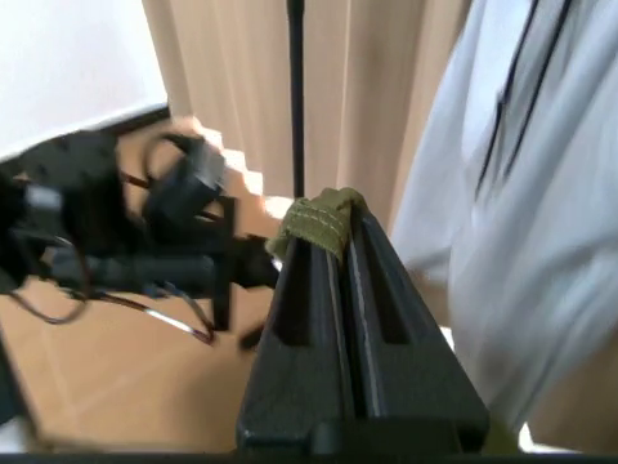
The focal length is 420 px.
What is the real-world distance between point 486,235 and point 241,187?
1.143 m

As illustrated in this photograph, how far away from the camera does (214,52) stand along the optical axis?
3.726 ft

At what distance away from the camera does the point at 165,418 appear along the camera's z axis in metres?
0.930

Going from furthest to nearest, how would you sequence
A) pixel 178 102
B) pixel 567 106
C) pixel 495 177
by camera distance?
1. pixel 178 102
2. pixel 495 177
3. pixel 567 106

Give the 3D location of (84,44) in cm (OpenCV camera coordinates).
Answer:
(-87.1, -72.7, 158.9)

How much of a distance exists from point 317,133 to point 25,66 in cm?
133.1

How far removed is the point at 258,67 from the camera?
1003 mm

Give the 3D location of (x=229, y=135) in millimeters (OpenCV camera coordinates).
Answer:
(-247, -300, 1300)

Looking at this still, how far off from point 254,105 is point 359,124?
0.374 m

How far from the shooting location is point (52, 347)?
1073 mm

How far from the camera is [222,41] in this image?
1.077m

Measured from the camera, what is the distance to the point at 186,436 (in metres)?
0.901

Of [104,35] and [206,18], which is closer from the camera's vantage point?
[206,18]

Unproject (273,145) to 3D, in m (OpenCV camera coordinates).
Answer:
(-0.095, -0.233, 1.114)

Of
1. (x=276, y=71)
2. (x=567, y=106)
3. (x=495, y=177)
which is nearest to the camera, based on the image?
(x=567, y=106)

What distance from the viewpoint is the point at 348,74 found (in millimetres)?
777

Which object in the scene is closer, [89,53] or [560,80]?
[560,80]

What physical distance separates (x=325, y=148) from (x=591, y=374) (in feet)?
2.111

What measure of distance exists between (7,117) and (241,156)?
1069 mm

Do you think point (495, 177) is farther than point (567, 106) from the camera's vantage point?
Yes

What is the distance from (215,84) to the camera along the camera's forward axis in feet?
3.996

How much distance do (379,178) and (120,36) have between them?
133.2 cm

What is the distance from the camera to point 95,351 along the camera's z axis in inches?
41.60
